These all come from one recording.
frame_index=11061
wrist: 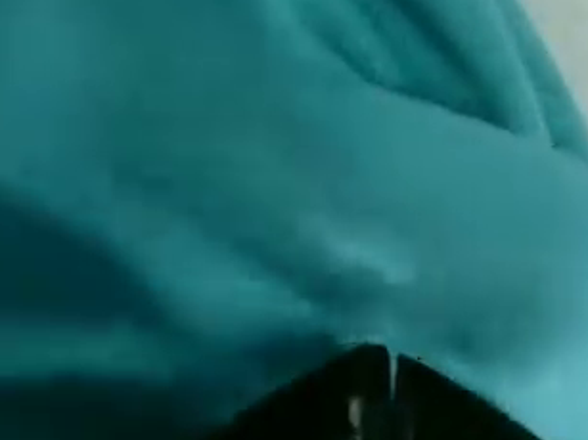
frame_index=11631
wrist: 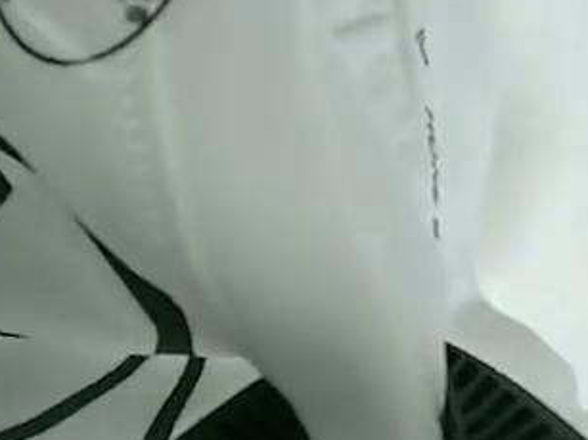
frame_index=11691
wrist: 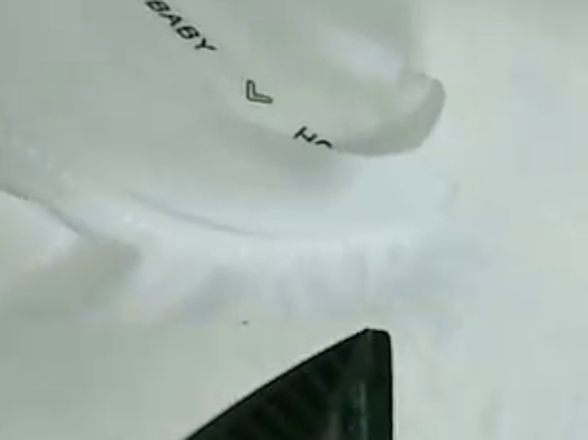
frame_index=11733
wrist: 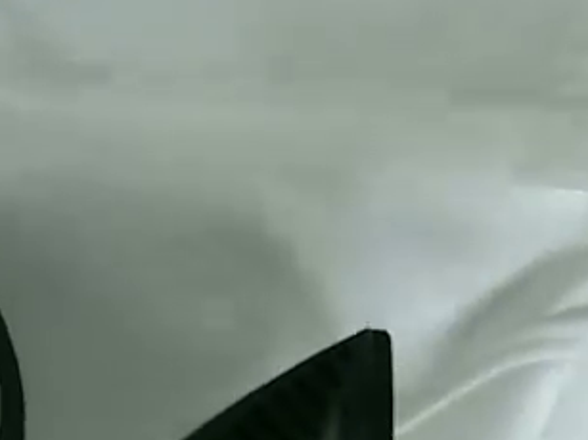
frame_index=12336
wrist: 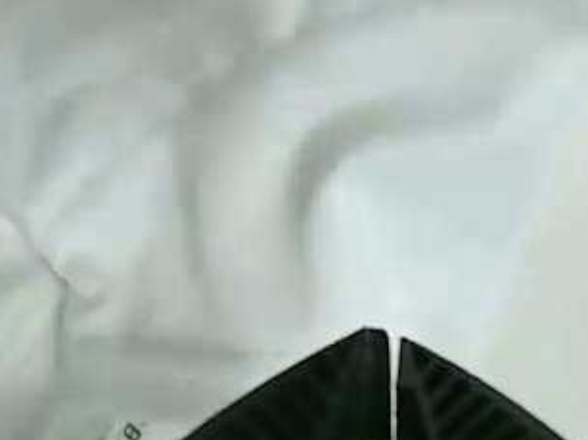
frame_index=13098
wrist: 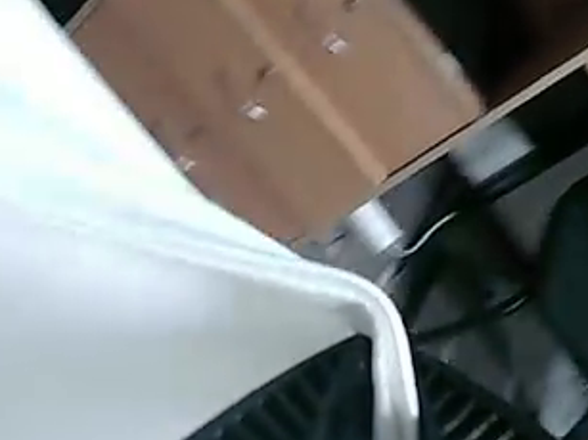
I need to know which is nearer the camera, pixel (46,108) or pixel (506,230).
pixel (46,108)

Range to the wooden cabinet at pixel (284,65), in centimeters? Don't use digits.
one hundred fifty-one centimetres

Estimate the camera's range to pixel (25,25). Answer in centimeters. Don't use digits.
fifty-six centimetres

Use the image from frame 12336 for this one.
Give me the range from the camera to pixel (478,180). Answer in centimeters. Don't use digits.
twenty centimetres

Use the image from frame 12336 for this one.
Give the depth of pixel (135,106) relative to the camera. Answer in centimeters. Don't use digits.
twenty centimetres

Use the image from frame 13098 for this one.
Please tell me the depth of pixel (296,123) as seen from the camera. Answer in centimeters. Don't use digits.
one hundred fifty-four centimetres

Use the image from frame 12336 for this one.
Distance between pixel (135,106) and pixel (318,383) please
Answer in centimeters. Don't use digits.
eleven centimetres

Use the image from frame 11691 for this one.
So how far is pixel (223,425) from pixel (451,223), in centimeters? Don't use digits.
nine centimetres

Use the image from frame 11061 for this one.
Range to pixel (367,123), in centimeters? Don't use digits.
twelve centimetres

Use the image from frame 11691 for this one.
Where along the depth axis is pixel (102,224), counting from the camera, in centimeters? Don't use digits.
nineteen centimetres

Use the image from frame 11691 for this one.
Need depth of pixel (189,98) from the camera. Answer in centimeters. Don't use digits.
eighteen centimetres

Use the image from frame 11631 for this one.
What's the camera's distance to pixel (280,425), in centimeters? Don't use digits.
eleven centimetres

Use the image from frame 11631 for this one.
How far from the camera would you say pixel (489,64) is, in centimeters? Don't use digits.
sixteen centimetres

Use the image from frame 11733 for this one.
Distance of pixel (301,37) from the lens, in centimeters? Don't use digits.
seventeen centimetres

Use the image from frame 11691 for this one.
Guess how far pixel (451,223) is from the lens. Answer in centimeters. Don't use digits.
eighteen centimetres

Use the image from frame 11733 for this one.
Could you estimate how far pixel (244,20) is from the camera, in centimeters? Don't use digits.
seventeen centimetres

